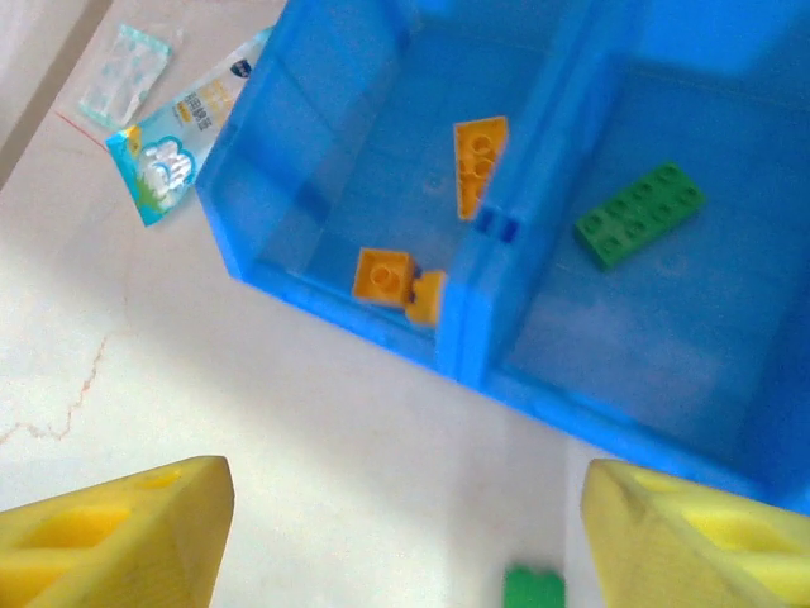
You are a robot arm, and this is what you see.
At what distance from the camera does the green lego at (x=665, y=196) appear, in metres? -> Approx. 0.275 metres.
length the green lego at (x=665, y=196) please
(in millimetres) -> Approx. 66 millimetres.
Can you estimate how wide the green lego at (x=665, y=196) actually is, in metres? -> Approx. 0.032 metres.
